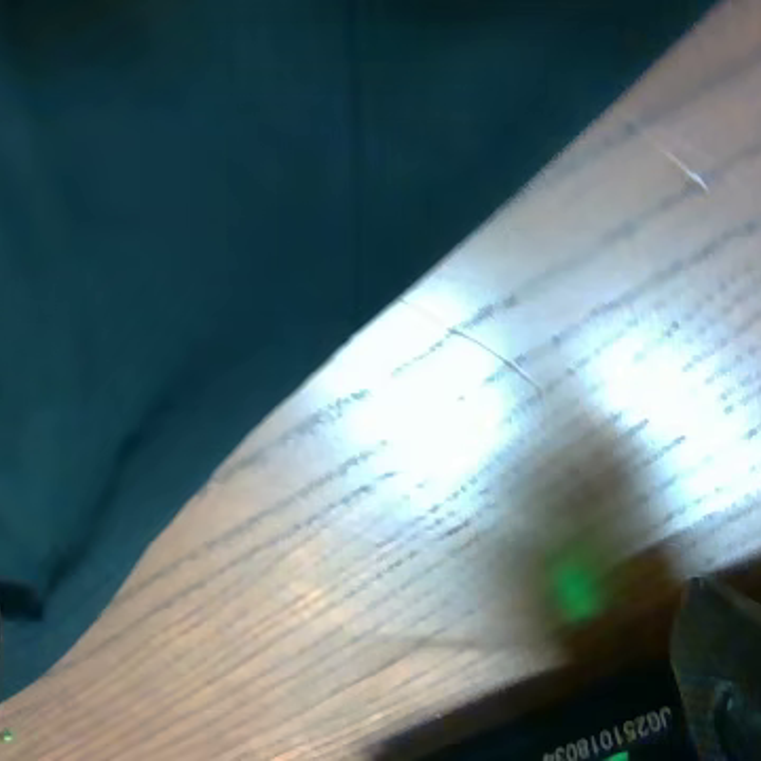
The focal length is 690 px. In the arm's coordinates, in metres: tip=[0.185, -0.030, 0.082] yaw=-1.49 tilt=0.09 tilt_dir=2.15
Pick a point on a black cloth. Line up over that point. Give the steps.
Black cloth: pixel (104, 199)
Going straight down, the gripper lands at: (369, 339)
Gap right in the image ≈ -0.066 m
Gap up in the image ≈ 0.035 m
Image right, in the arm's axes = (cos(yaw), sin(yaw)) = (cos(-1.49), sin(-1.49)) = (0.081, -0.997)
Image up, in the arm's axes = (-sin(yaw), cos(yaw)) = (0.997, 0.081)
Move = gap right × image right + gap up × image up = -0.066 × (0.081, -0.997) + 0.035 × (0.997, 0.081) = (0.030, 0.069) m
New position = tip + move = (0.185, -0.030) + (0.030, 0.069) = (0.215, 0.039) m
Distance to move = √(0.030² + 0.069²) = 0.075 m
Lined up to begin with (within 0.02 m)? 0.075 ≥ 0.02, so no
